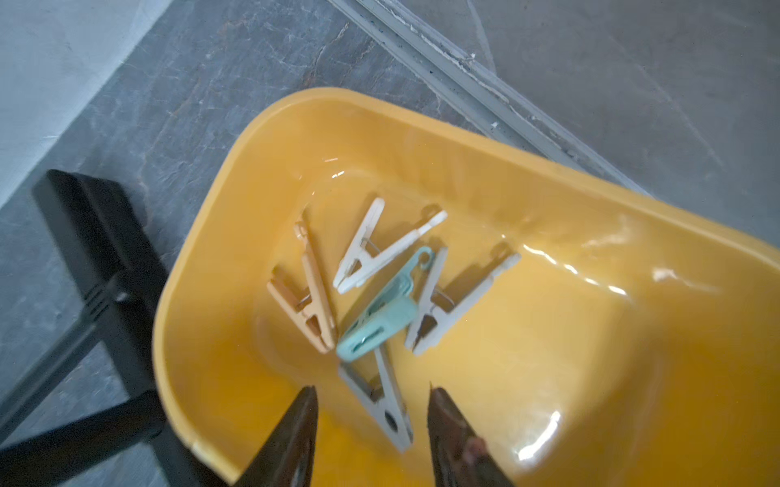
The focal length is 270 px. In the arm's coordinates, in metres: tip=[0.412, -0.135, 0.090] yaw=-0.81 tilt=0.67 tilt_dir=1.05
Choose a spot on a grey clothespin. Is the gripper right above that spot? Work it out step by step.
Grey clothespin: at (384, 405)
Where the gripper would land: (404, 357)
Gap right in the picture ≈ -0.011 m
Gap up in the picture ≈ -0.023 m
Picture right, in the arm's axes = (cos(yaw), sin(yaw)) = (cos(-0.81), sin(-0.81)) = (0.689, -0.724)
Picture up, in the arm's axes = (-sin(yaw), cos(yaw)) = (0.724, 0.689)
Move = gap right × picture right + gap up × picture up = -0.011 × (0.689, -0.724) + (-0.023) × (0.724, 0.689) = (-0.024, -0.008) m
Goal = tip + move = (0.412, -0.135) + (-0.024, -0.008) = (0.388, -0.143) m
Length of the move = √((-0.024)² + (-0.008)²) = 0.025 m
Lined up (within 0.02 m)? 0.025 ≥ 0.02, so no
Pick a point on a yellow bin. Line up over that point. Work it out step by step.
Yellow bin: at (549, 337)
Where the gripper would land: (404, 357)
Gap right in the picture ≈ 0.080 m
Gap up in the picture ≈ 0.013 m
Picture right, in the arm's axes = (cos(yaw), sin(yaw)) = (cos(-0.81), sin(-0.81)) = (0.689, -0.724)
Picture up, in the arm's axes = (-sin(yaw), cos(yaw)) = (0.724, 0.689)
Move = gap right × picture right + gap up × picture up = 0.080 × (0.689, -0.724) + 0.013 × (0.724, 0.689) = (0.065, -0.049) m
Goal = tip + move = (0.412, -0.135) + (0.065, -0.049) = (0.477, -0.184) m
Length of the move = √(0.065² + (-0.049)²) = 0.081 m
Lined up to begin with (within 0.02 m)? 0.081 ≥ 0.02, so no
